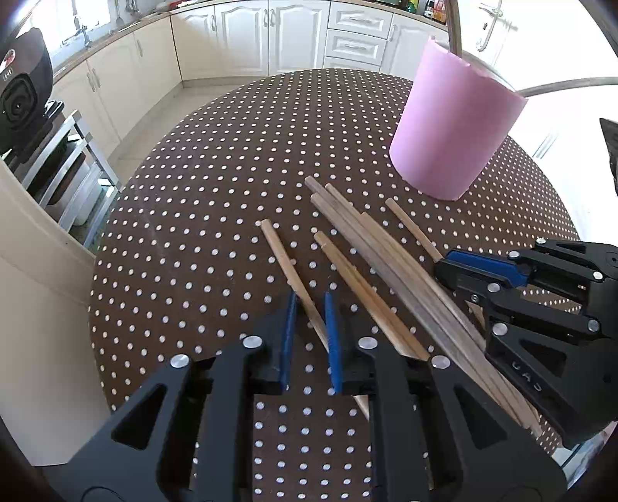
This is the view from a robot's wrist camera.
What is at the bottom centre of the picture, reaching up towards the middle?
It is a black robotic gripper with blue on the inner sides of its two fingers.
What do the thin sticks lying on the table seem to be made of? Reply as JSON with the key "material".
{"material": "wood"}
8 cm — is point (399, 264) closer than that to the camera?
No
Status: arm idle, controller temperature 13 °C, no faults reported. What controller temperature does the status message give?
The controller temperature is 13 °C.
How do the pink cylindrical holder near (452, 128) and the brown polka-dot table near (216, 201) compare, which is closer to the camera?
The pink cylindrical holder
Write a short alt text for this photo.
Robot grippers reach over a spotted tabletop with several thin sticks and a pink cup, in a room with white cabinets.
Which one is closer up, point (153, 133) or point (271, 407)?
Point (271, 407)
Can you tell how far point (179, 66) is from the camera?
138.6 cm
